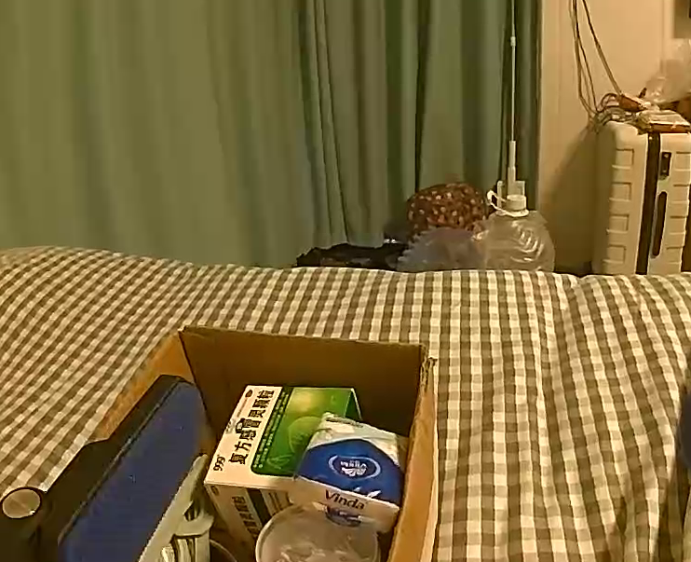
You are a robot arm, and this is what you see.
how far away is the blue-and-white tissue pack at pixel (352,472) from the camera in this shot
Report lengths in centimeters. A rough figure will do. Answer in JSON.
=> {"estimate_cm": 28}
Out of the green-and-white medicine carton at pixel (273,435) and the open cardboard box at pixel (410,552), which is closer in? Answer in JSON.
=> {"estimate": "open cardboard box"}
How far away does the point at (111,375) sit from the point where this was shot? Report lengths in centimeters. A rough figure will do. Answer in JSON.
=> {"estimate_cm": 52}
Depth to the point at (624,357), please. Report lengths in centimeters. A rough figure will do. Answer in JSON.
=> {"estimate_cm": 45}
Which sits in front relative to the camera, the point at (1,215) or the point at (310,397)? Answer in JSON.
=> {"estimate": "point at (310,397)"}
